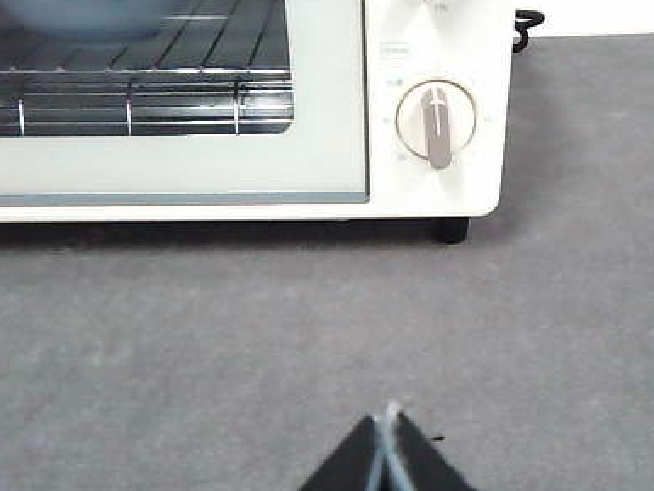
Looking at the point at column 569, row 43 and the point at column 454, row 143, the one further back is the point at column 569, row 43.
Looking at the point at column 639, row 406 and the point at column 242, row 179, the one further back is the point at column 242, row 179.
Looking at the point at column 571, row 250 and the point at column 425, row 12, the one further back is the point at column 571, row 250.
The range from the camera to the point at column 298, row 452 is 285 mm.
